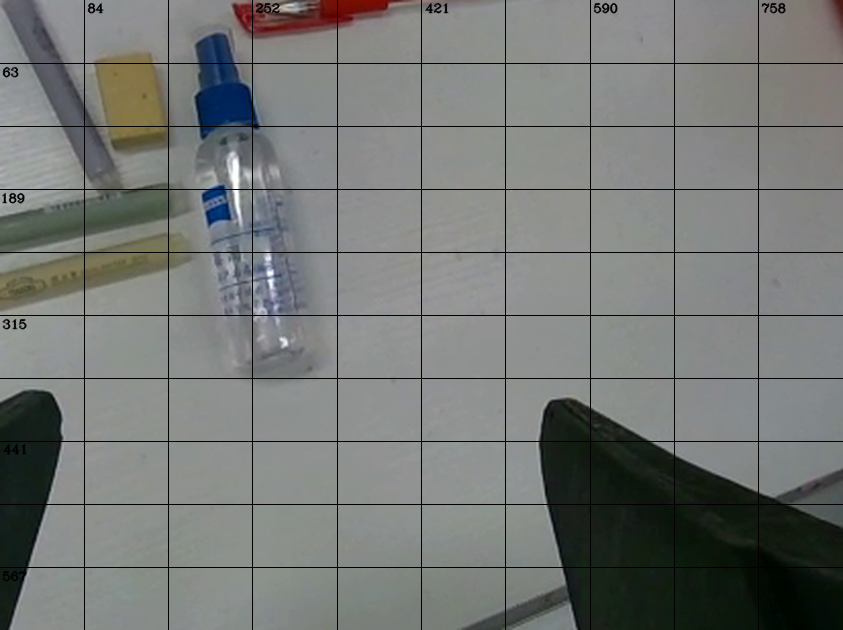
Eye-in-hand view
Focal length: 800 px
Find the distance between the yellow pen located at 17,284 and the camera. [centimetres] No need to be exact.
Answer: I'd estimate 29 centimeters.
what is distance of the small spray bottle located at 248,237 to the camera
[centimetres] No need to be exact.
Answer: About 29 centimeters from the camera.
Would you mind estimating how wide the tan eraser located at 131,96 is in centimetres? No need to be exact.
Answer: About 2 centimeters across.
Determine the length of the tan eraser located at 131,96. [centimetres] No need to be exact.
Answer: It comes to about 3 centimeters.
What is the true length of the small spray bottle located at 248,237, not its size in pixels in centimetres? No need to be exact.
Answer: About 13 centimeters.
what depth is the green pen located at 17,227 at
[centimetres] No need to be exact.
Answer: Estimated at 29 centimeters.
